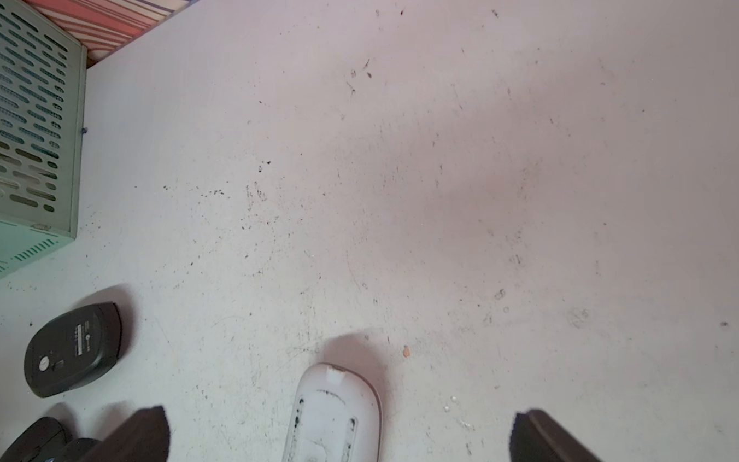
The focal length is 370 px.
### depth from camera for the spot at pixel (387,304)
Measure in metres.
roughly 0.239 metres

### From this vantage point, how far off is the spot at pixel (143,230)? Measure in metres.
roughly 0.334 metres

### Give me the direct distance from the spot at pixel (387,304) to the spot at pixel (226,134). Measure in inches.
roughly 8.3 inches

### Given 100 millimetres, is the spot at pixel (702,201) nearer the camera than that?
no

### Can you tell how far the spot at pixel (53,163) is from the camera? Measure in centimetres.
roughly 36.7 centimetres

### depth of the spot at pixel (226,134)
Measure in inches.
roughly 12.9 inches

